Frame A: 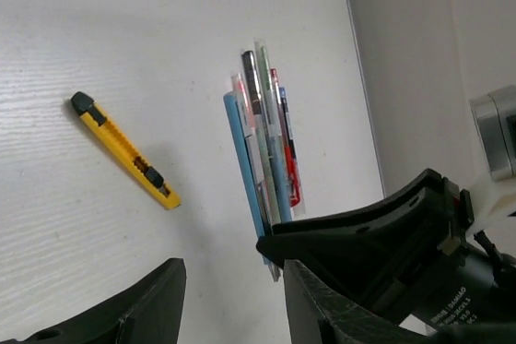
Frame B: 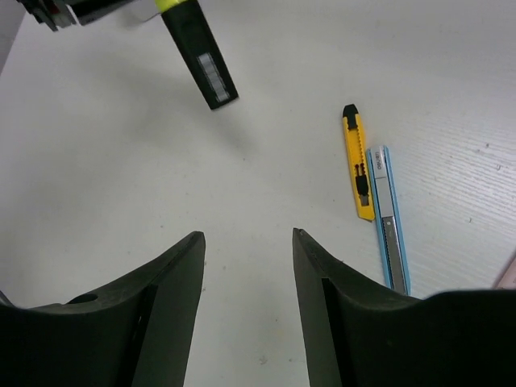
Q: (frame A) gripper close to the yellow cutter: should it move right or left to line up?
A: left
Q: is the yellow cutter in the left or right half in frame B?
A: right
